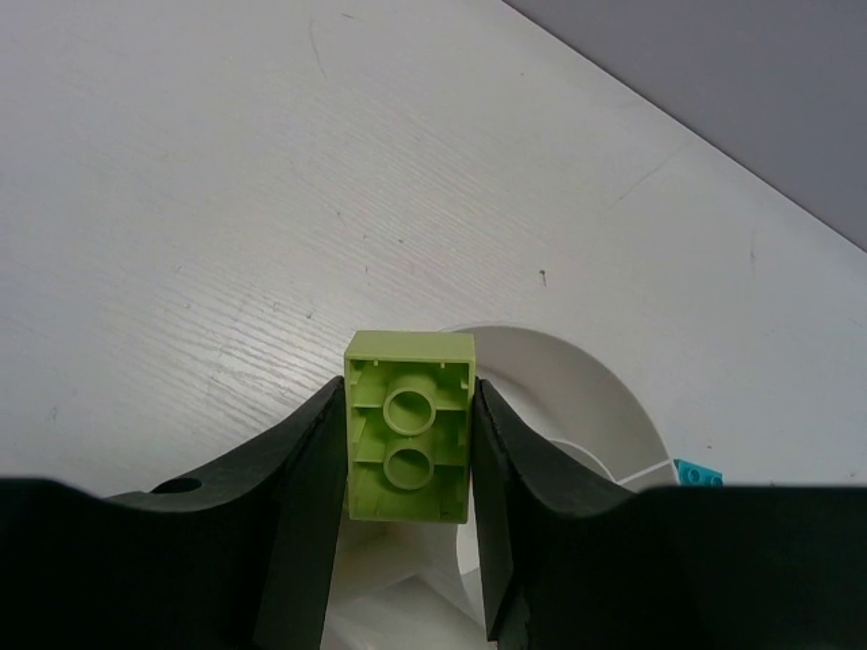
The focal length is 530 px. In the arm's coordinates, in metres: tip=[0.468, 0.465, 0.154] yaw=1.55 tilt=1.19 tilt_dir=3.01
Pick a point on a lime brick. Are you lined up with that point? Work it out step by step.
Lime brick: pixel (409, 427)
Where the gripper would land if lowered straight down: (411, 392)
Error right in the picture ~ -0.003 m
Error up in the picture ~ -0.011 m
Picture right, in the arm's axes = (cos(yaw), sin(yaw)) = (cos(1.55), sin(1.55)) = (0.021, 1.000)
Picture up, in the arm's axes = (-sin(yaw), cos(yaw)) = (-1.000, 0.021)
Move = error right * picture right + error up * picture up = -0.003 * (0.021, 1.000) + (-0.011) * (-1.000, 0.021) = (0.011, -0.003) m
New position = tip + move = (0.468, 0.465) + (0.011, -0.003) = (0.479, 0.462) m
Distance to move = sqrt(0.011**2 + (-0.003)**2) = 0.011 m
Lined up (within 0.02 m)? 0.011 < 0.02, so yes
